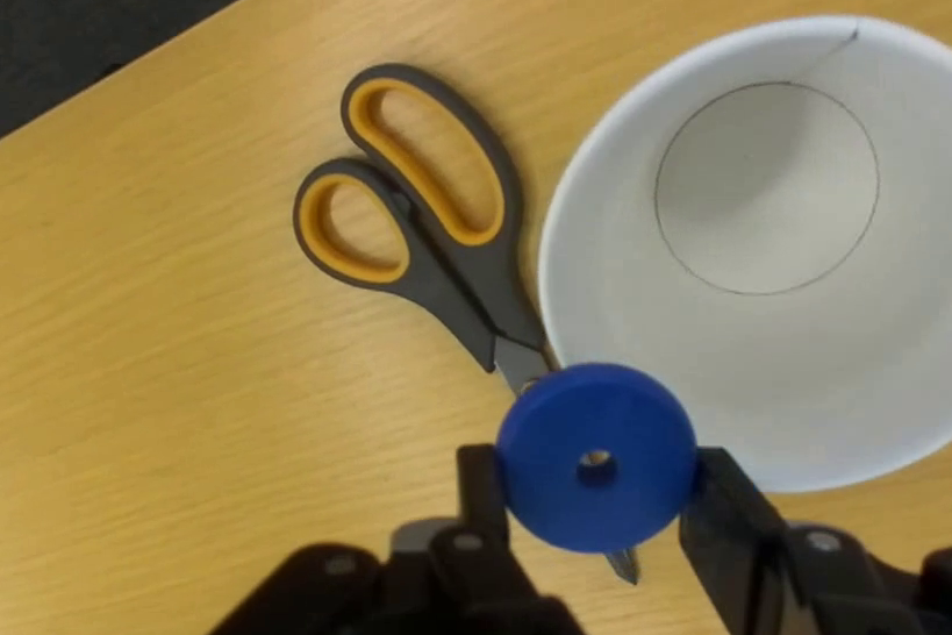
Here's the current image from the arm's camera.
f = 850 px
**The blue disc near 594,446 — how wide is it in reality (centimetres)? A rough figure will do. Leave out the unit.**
4

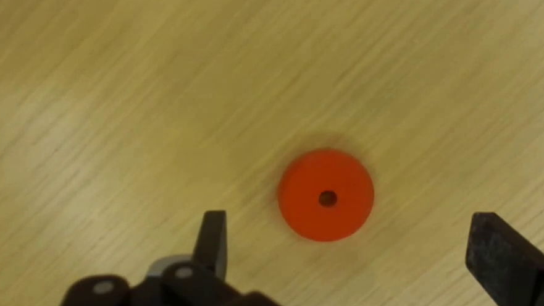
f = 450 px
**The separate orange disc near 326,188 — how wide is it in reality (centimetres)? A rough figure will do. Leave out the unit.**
4

